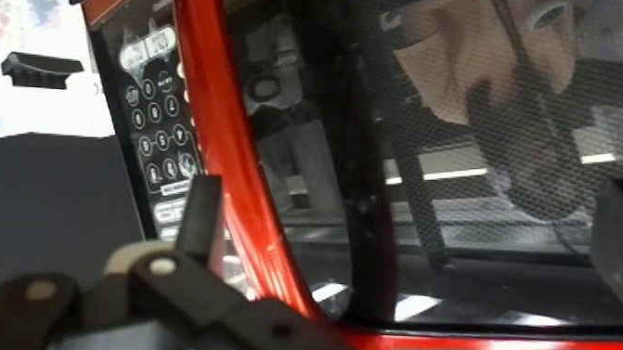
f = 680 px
### How far away from the viewer does pixel (195, 101) sit? Answer in a sentence.
The depth at pixel (195, 101) is 9.9 in.

### Along the viewing direction, how far away is pixel (163, 149)? Answer in a sentence.
The estimated depth of pixel (163, 149) from the camera is 13.7 in.

### How far apart, point to point, are pixel (153, 276) and pixel (195, 101)? Answer in a sentence.
Measured in 3D, the distance from pixel (153, 276) to pixel (195, 101) is 5.7 in.

### Camera distance of pixel (32, 301)? Answer in a sentence.
Relative to the camera, pixel (32, 301) sits at a depth of 4.1 in.

